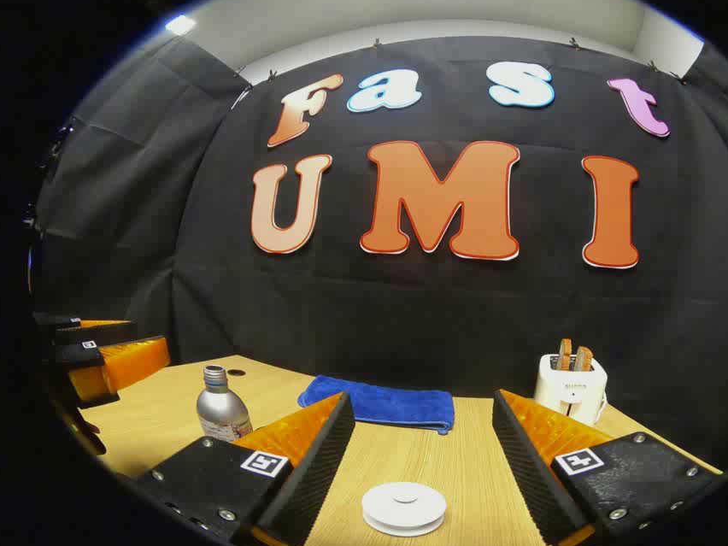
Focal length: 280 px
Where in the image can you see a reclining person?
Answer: no reclining person in this image
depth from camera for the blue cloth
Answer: about 52.6cm
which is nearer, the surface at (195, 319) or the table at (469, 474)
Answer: the table at (469, 474)
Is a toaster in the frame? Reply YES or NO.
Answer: YES
